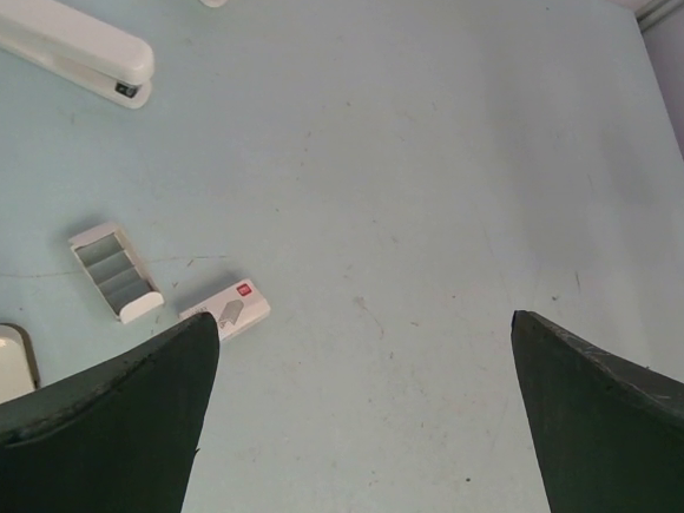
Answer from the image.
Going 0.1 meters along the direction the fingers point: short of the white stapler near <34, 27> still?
yes

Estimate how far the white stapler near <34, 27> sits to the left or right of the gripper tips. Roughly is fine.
left by 0.21 meters

